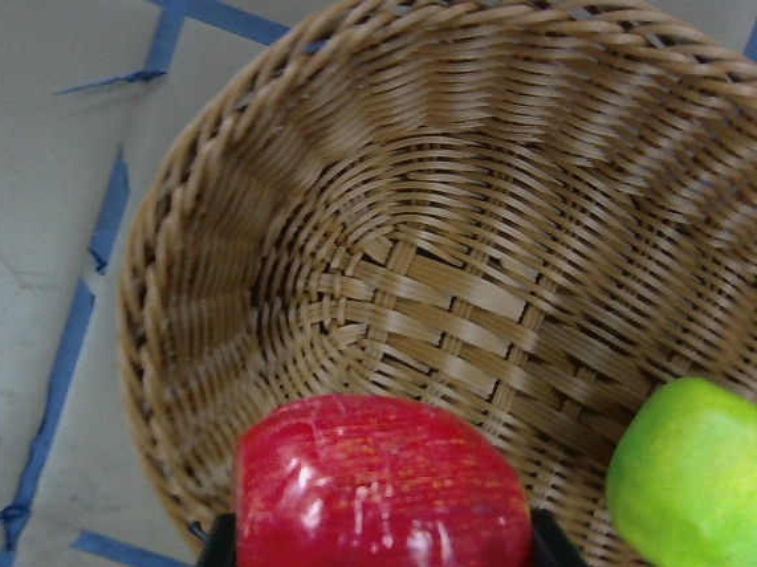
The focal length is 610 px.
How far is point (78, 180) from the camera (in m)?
0.260
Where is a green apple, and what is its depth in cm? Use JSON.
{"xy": [690, 490], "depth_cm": 21.3}
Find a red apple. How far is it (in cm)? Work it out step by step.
Location: (379, 517)
Endpoints: (236, 515), (529, 515)
Apparent span = 529 − 236 = 293 px
Physical span ≈ 6.8 cm
Distance from the camera = focal length × physical span / apparent span = 610 × 6.8 / 293 = 14.2 cm
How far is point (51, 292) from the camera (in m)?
0.266
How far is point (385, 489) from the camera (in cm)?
13.5
